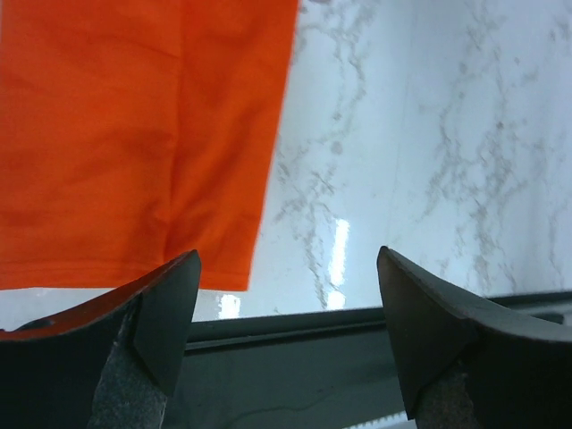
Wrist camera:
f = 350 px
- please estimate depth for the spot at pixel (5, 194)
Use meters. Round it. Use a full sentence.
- The distance from the camera to the spot at pixel (5, 194) is 0.23 m.
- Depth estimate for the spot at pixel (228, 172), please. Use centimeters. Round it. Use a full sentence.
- The spot at pixel (228, 172) is at a depth of 29 cm.
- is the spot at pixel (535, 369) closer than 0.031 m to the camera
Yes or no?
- No.
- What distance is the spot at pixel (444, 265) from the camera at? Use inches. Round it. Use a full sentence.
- The distance between the lens and the spot at pixel (444, 265) is 17 in.
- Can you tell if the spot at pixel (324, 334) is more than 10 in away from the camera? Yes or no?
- Yes.
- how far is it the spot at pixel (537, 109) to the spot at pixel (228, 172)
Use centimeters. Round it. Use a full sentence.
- The real-world distance between the spot at pixel (537, 109) and the spot at pixel (228, 172) is approximately 44 cm.
